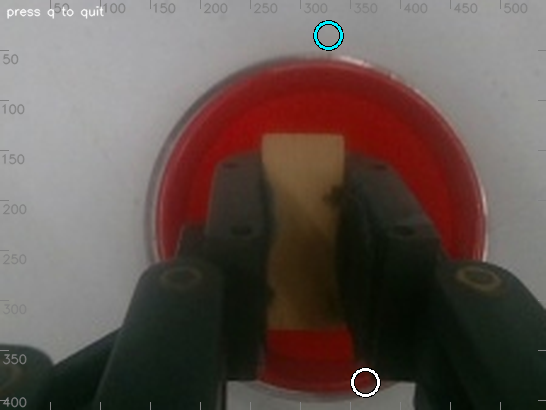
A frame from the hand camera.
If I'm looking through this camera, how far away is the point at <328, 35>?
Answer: Depth: 13.9 cm.
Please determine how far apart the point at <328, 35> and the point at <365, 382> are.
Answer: Best guess: 8.7 cm.
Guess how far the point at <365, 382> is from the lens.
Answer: I'd estimate 11.9 cm.
